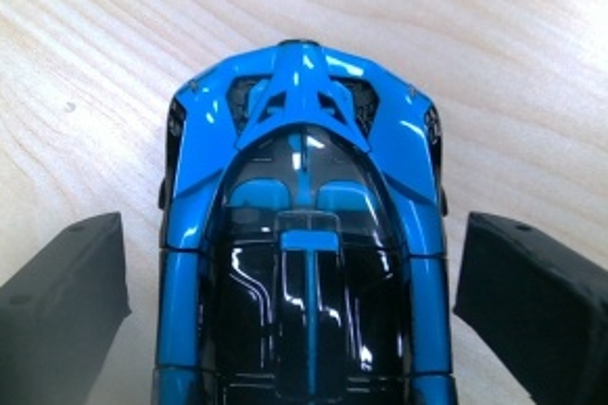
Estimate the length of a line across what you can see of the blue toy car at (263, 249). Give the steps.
Actual size ≈ 5.8 cm
Edges: (161, 249), (443, 249)
Size in pixels = 443 - 161 = 282 px
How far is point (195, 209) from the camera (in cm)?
10.3
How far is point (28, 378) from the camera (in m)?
0.061
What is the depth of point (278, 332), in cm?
7.4
